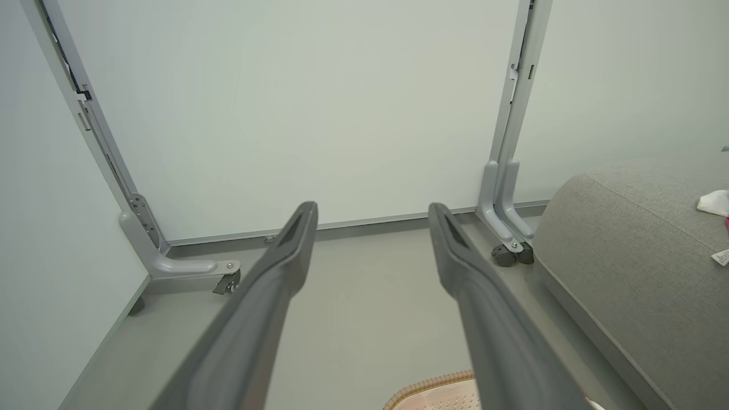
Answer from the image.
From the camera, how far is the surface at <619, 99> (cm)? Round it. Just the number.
78

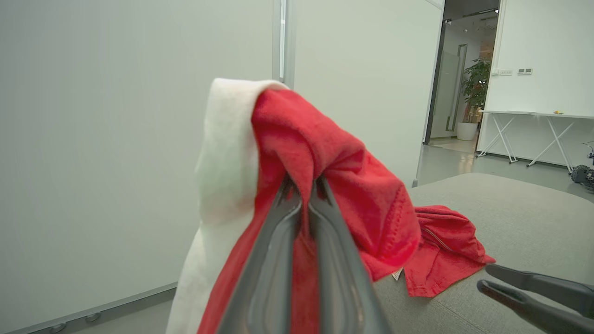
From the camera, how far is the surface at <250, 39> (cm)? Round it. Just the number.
71

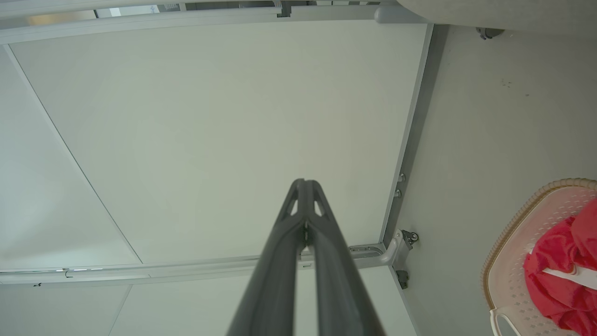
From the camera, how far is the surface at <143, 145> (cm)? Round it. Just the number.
77

